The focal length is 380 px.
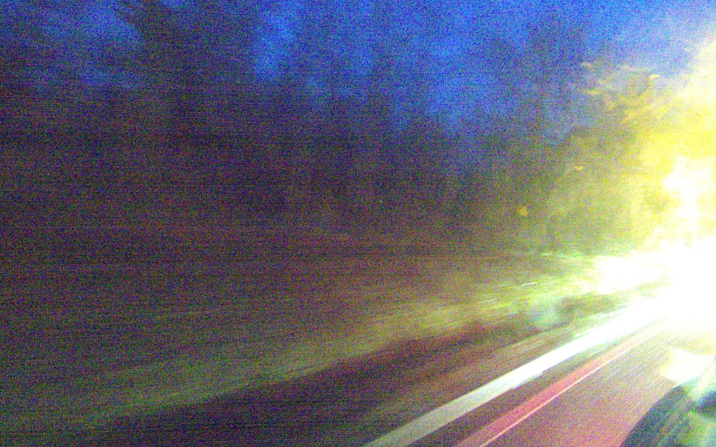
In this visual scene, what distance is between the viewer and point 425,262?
7.02 meters

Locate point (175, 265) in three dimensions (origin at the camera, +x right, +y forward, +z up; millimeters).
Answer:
(-2104, 4401, -472)

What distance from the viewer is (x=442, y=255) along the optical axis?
7783 millimetres

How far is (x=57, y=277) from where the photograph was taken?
11.9ft

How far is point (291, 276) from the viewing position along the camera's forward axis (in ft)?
16.3

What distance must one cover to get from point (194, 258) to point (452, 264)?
4.71m

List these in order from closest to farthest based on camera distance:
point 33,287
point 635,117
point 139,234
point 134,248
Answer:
point 33,287
point 134,248
point 139,234
point 635,117

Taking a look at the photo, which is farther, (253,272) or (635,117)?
(635,117)

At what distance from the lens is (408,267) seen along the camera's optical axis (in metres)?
6.43

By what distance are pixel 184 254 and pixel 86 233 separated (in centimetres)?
132

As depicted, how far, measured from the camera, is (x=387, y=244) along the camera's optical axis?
880 centimetres

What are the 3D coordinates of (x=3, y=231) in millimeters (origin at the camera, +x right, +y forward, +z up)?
(-4059, 4346, -93)

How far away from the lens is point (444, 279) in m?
6.45

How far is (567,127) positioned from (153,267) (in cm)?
1766

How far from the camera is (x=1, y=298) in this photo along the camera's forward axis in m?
3.21

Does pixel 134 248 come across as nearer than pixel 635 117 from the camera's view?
Yes

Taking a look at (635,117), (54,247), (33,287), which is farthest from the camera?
(635,117)

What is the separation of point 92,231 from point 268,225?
491 centimetres

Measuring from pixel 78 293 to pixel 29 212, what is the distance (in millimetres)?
2112

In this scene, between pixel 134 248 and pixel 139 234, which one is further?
pixel 139 234

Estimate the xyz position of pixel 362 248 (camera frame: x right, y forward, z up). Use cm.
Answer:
(9, 746, -48)

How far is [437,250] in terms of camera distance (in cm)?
937

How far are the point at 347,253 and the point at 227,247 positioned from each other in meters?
1.96
